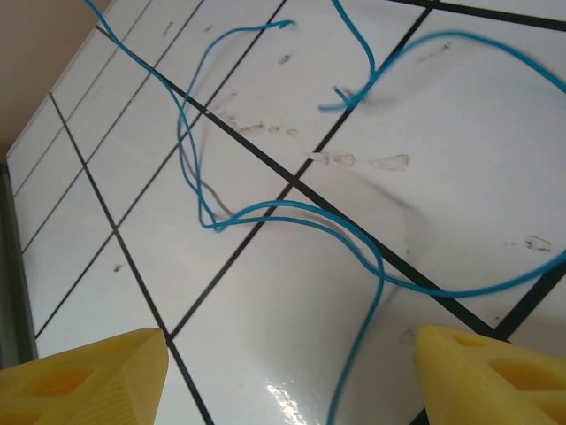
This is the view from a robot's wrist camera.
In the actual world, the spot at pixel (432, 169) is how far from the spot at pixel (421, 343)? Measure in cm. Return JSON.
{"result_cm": 6.6}
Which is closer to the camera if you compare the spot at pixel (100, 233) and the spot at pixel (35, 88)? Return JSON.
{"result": "spot at pixel (100, 233)"}
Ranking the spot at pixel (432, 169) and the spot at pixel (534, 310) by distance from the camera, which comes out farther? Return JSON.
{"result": "spot at pixel (432, 169)"}
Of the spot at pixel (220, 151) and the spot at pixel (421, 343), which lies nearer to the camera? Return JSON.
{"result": "spot at pixel (421, 343)"}
